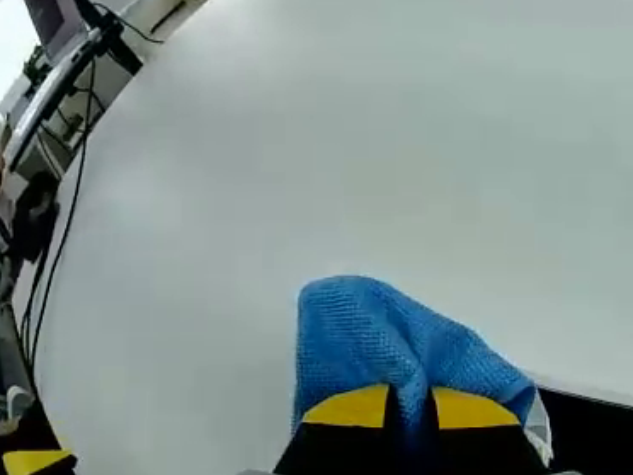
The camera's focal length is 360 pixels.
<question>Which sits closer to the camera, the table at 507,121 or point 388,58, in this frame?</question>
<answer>The table at 507,121</answer>
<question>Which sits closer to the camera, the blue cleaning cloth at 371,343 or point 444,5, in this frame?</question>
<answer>The blue cleaning cloth at 371,343</answer>
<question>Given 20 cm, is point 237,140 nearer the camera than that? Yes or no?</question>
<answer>No</answer>
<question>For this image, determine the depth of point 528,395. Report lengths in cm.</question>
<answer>About 9.5 cm</answer>
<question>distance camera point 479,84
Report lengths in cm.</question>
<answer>About 19.3 cm</answer>
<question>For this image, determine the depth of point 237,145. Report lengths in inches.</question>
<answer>About 10.4 in</answer>
